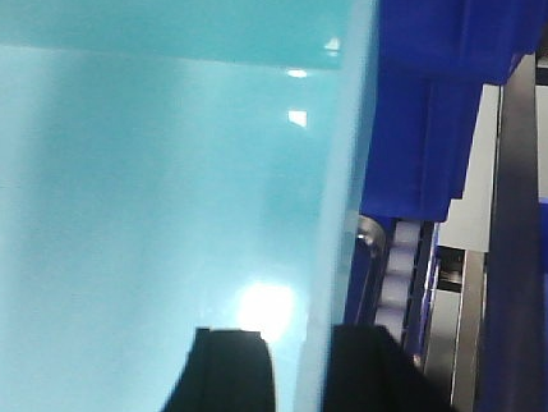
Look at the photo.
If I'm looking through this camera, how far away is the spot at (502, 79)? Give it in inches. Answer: about 16.2 inches
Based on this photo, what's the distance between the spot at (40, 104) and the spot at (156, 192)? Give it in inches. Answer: about 2.2 inches
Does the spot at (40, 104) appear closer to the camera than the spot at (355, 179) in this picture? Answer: no
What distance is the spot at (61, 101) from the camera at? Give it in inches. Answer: about 9.0 inches
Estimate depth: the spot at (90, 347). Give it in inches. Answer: about 8.2 inches
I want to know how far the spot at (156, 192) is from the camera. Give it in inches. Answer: about 8.5 inches
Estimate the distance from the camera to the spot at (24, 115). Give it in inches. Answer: about 9.0 inches
